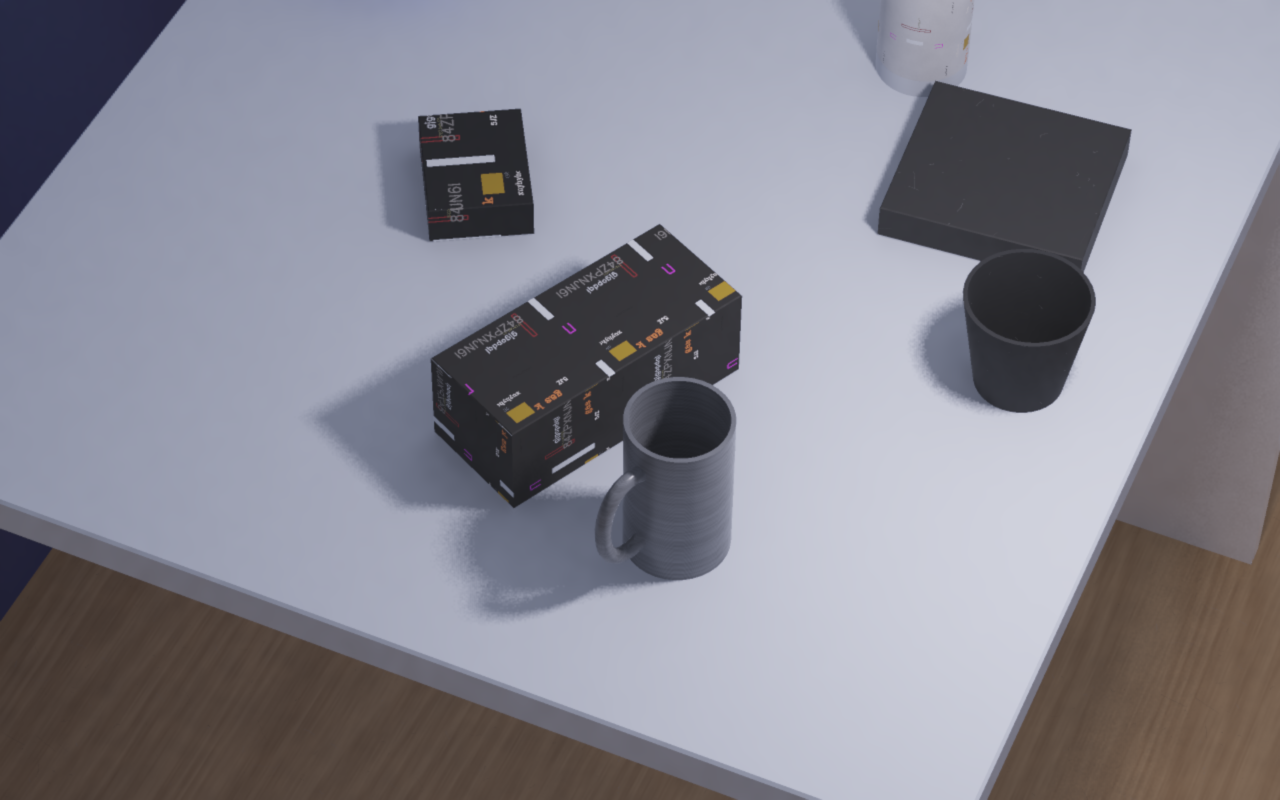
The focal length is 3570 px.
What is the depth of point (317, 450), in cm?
225.8
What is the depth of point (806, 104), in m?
2.47
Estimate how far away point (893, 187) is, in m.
2.38
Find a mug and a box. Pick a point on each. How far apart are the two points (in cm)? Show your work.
Mug: pixel (673, 481), depth ≈ 212.1 cm
Box: pixel (582, 362), depth ≈ 221.4 cm
Offset in the image plane ≈ 9.1 cm
Depth offset = 221.4 − 212.1 = 9.3 cm
Straight-line distance = √(offset in the image plane² + depth offset²) = √(9.1² + 9.3²) = 13.0 cm
